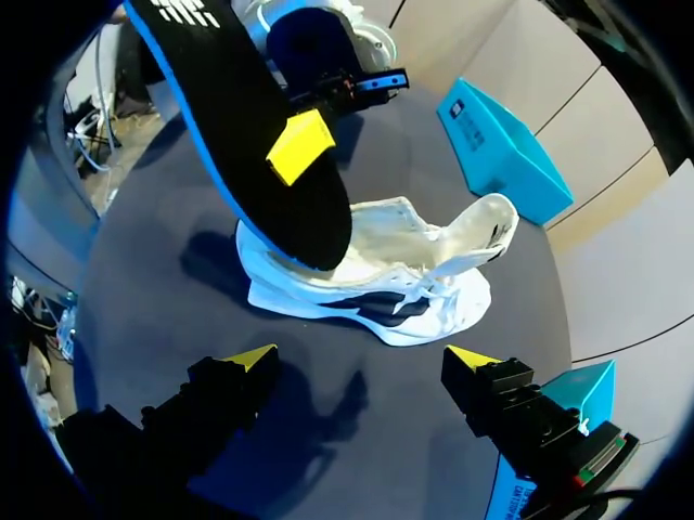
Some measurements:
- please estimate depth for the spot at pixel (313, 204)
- 136mm
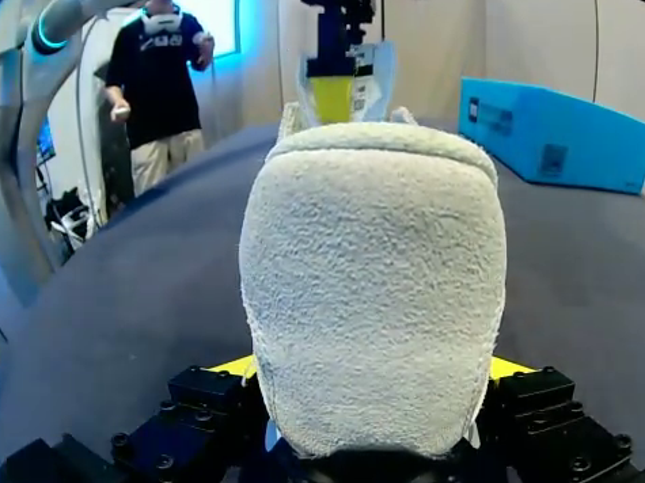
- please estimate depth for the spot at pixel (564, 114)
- 254mm
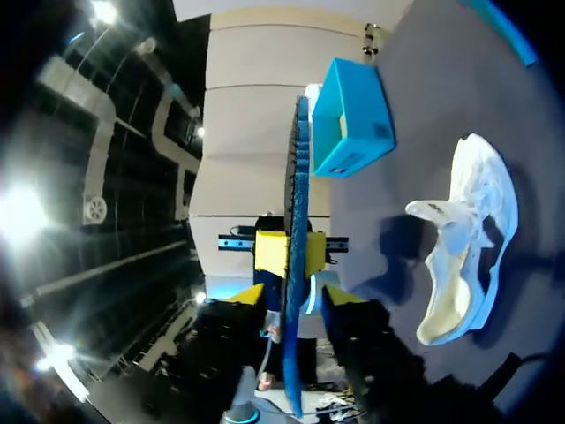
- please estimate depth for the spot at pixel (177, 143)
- 4681mm
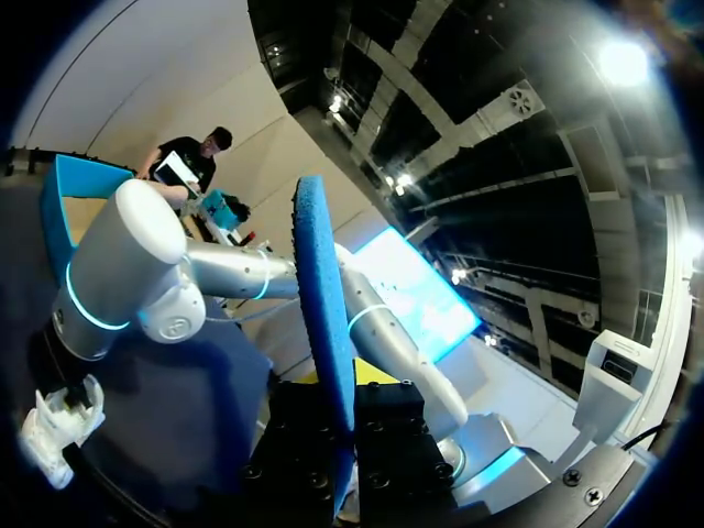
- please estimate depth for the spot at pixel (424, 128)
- 3773mm
